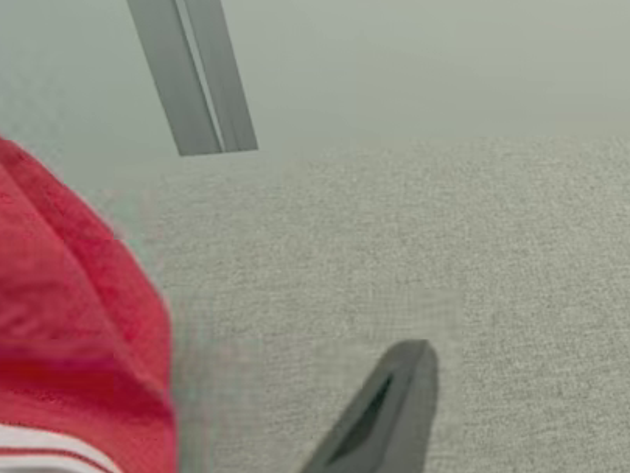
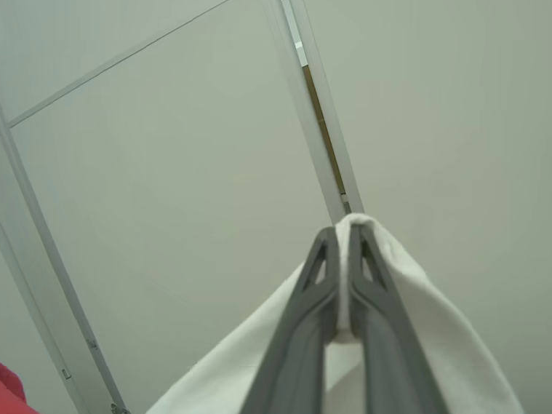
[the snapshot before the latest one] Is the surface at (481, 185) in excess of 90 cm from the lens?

no

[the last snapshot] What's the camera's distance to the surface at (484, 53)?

~61 cm

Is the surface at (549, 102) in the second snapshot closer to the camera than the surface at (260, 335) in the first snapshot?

no

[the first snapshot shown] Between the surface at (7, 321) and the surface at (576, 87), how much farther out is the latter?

~53 cm

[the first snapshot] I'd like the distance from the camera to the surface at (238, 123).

~81 cm

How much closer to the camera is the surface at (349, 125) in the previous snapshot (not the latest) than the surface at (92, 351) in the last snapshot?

46 cm

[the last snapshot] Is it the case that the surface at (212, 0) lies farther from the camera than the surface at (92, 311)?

no

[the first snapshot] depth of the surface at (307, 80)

~78 cm

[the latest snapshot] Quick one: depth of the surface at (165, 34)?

~89 cm

